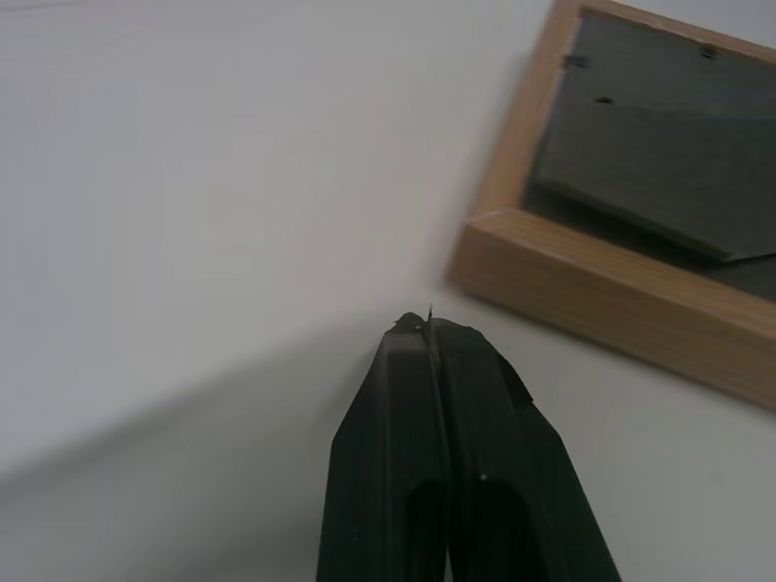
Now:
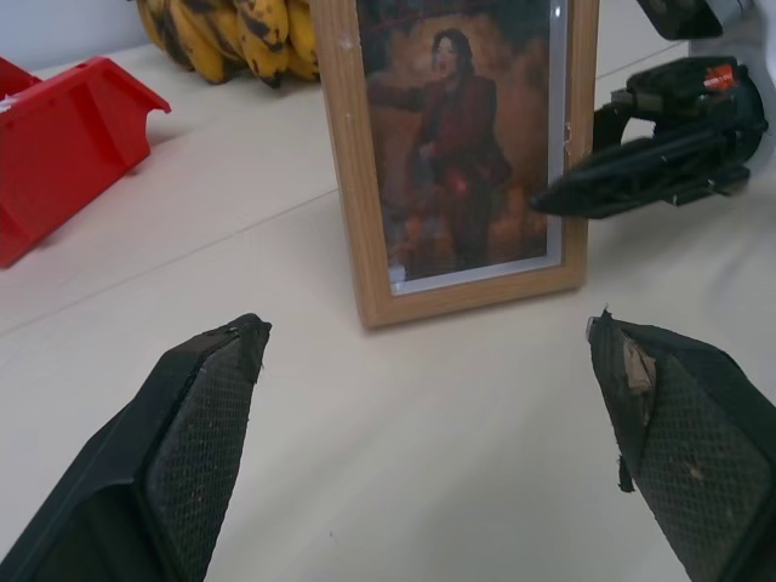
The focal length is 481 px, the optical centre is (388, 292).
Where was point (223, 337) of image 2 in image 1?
on the gripper
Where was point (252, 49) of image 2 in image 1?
out of view
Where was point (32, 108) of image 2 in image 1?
out of view
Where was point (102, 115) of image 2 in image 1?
out of view
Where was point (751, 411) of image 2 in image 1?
on the gripper
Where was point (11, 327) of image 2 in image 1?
out of view
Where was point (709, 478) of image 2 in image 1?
on the gripper
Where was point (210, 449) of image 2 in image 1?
on the gripper
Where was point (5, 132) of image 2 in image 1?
out of view
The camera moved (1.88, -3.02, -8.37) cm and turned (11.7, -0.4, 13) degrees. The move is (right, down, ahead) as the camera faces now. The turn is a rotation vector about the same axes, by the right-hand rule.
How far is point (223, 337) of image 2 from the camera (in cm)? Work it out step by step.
Match in image 1: it moves with the camera, so can't triangulate
Depth by eye ≈ 8.6 cm
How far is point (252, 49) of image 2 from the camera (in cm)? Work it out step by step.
Match in image 1: out of view, so can't triangulate
Depth by eye ≈ 41.4 cm
